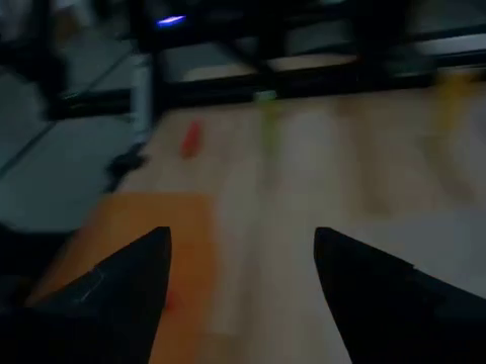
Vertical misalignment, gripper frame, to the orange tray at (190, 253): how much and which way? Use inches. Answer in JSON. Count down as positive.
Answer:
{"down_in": 5.1}
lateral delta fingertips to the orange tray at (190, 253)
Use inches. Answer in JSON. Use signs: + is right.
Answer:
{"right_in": -1.3}
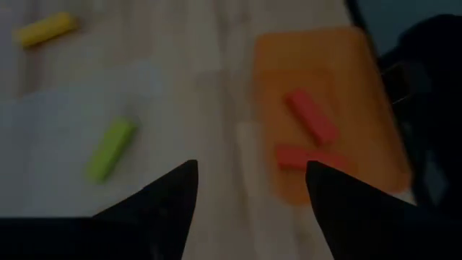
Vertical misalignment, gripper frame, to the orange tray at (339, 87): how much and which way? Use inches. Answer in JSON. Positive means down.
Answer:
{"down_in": -0.3}
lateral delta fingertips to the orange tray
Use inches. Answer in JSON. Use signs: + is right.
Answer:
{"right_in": 5.0}
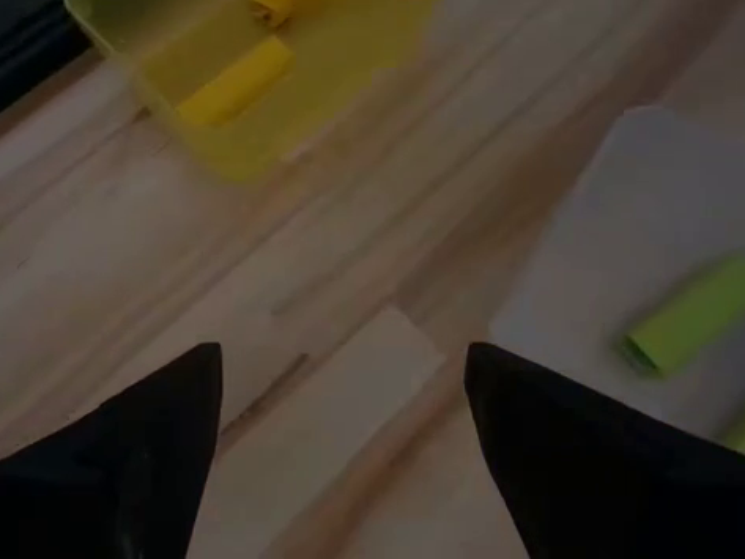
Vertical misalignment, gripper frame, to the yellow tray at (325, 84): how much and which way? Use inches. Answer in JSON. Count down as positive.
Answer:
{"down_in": -2.4}
